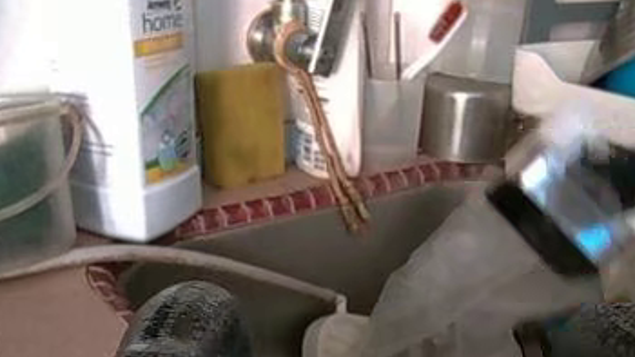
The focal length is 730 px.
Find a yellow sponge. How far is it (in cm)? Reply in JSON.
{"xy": [242, 100], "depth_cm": 56.8}
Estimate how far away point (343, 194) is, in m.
0.600
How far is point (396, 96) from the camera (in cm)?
62.5
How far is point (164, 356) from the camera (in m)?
0.076
